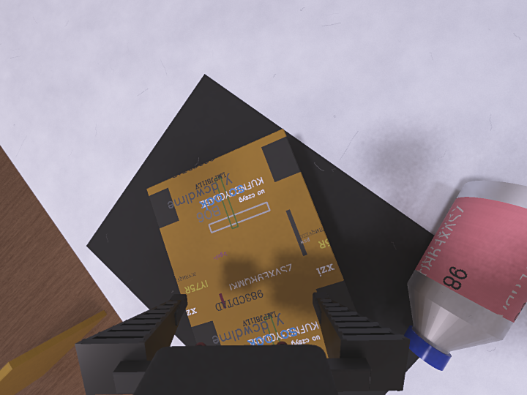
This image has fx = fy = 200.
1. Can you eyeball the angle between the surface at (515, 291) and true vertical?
80°
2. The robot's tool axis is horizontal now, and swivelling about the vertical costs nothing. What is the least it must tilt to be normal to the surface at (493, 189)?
31°
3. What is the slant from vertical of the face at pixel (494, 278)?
74°
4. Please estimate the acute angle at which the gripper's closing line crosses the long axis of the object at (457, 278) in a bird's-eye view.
61°
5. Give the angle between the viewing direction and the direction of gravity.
10°
